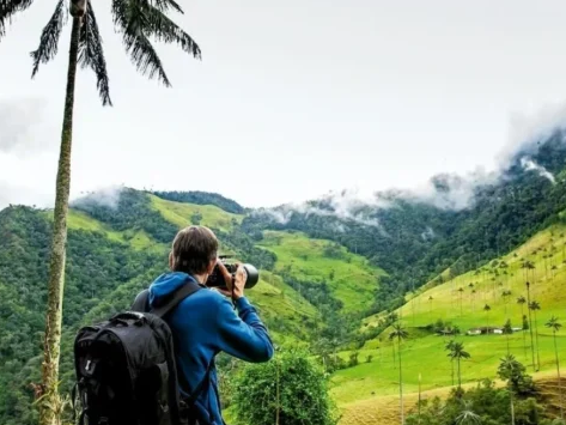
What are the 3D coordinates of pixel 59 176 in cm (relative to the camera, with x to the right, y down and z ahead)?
(-390, -62, 1035)

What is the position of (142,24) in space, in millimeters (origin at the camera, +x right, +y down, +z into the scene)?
(-2723, -3659, 11490)

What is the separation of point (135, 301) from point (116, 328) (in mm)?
469

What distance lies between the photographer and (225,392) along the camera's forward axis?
7.61 metres

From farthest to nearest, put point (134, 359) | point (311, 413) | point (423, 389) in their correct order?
point (423, 389) → point (311, 413) → point (134, 359)

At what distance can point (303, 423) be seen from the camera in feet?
92.1

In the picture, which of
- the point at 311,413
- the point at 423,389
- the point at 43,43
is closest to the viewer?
the point at 43,43

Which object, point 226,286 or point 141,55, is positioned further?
point 141,55

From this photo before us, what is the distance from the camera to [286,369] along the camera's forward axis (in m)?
28.1

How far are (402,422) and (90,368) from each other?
6671 centimetres

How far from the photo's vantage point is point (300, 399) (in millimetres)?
28460

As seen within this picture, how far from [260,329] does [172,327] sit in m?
0.47

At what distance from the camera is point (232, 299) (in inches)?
130

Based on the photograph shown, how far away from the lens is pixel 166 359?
262 cm

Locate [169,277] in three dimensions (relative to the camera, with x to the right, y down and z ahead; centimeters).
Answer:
(-56, 32, 291)

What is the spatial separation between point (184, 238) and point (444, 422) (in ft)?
176

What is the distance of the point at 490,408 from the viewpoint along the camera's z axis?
53.1 m

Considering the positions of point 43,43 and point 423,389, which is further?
point 423,389

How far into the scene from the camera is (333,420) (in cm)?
2944

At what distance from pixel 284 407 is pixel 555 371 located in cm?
5114

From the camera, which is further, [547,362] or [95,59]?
[547,362]

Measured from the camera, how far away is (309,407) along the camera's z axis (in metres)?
28.2

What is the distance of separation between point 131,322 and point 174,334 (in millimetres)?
275
